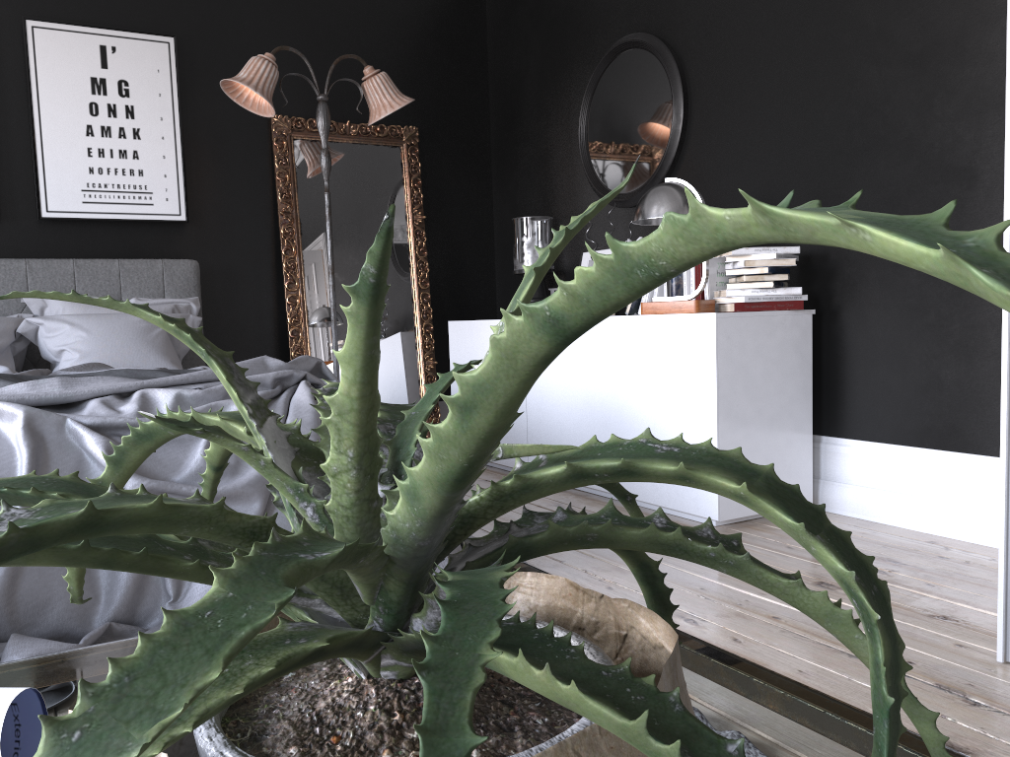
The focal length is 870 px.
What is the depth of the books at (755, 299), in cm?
376.6
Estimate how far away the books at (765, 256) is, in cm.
379.0
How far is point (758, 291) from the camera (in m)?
3.78
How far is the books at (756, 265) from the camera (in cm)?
378.0
